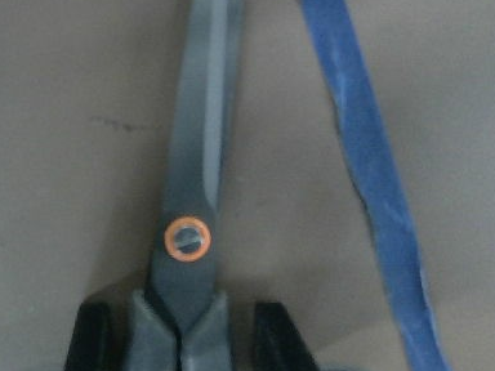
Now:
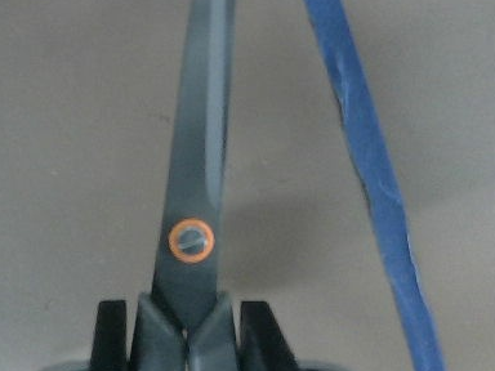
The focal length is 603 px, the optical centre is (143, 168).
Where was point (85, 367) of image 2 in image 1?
on the gripper
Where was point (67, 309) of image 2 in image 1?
out of view
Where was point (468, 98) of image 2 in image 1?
[494, 96]
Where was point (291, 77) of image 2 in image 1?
[274, 70]
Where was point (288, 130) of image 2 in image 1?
[270, 138]
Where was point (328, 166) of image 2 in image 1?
[320, 184]
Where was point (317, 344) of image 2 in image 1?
out of view
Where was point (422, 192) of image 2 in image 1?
[437, 215]
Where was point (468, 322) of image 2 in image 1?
out of view
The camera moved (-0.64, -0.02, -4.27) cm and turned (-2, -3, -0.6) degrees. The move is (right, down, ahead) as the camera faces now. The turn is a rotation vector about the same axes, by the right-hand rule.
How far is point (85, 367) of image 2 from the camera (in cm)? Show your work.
Same point in image 1: it moves with the camera, so can't triangulate
Depth ≈ 11.7 cm
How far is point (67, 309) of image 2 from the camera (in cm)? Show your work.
Same point in image 1: out of view, so can't triangulate
Depth ≈ 20.2 cm
